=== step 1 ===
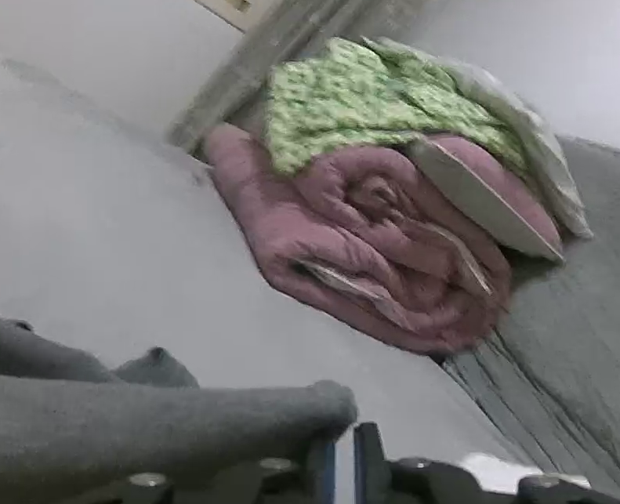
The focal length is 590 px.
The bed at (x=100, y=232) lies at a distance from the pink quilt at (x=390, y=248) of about fifty-two centimetres.
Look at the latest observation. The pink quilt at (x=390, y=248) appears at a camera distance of one hundred two centimetres.
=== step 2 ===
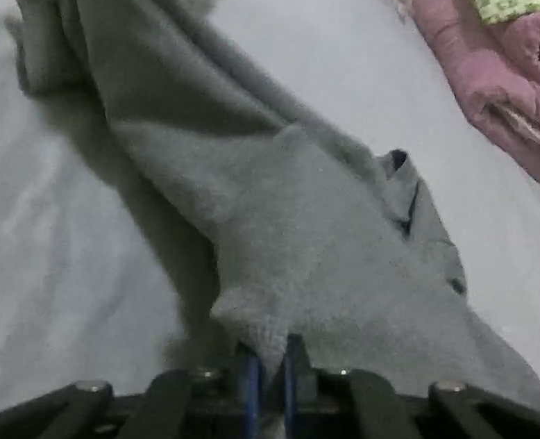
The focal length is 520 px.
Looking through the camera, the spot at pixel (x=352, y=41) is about seventy-three centimetres away.
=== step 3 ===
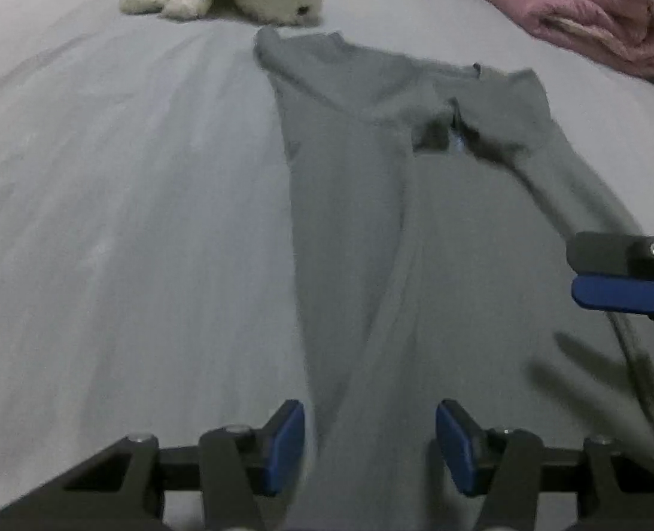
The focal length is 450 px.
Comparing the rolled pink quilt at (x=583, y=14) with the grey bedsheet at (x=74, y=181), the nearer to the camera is the grey bedsheet.
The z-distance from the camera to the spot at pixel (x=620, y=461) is seven centimetres.
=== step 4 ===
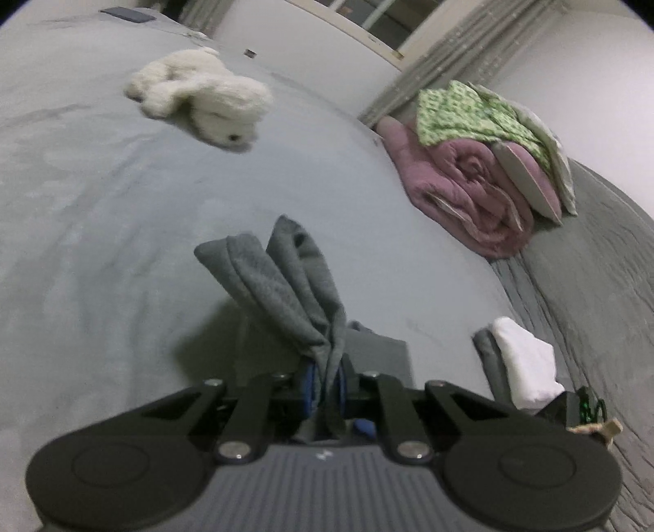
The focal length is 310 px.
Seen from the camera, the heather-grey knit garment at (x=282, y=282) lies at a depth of thirteen centimetres.
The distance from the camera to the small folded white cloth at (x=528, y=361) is forty-six centimetres.
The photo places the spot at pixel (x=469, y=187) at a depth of eighty-five centimetres.
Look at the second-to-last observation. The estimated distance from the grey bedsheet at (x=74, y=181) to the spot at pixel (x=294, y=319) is sixteen centimetres.
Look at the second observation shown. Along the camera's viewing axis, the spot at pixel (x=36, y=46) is twenty-five centimetres out.
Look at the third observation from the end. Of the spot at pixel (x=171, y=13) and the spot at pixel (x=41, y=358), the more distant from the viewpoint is the spot at pixel (x=171, y=13).
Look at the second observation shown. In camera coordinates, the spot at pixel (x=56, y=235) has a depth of twenty-one centimetres.
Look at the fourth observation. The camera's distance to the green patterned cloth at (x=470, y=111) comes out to eighty-nine centimetres.
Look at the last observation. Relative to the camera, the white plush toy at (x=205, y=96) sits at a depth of thirty-seven centimetres.
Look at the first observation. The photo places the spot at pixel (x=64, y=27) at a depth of two hundred thirteen centimetres.
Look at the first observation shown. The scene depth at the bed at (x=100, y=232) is sixty-eight centimetres.
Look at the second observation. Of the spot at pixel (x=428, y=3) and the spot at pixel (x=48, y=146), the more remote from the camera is the spot at pixel (x=428, y=3).
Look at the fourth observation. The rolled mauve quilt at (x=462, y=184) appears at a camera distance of eighty-five centimetres.
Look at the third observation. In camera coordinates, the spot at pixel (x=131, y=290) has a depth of nineteen centimetres.
